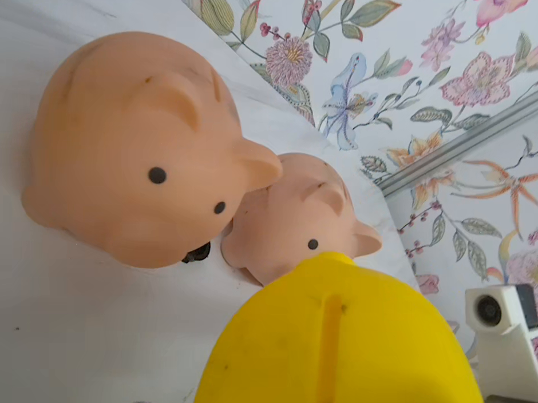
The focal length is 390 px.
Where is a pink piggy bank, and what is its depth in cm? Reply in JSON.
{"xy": [149, 166], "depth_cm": 16.2}
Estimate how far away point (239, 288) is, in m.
0.298
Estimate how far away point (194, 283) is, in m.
0.260
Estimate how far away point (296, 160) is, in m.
0.300
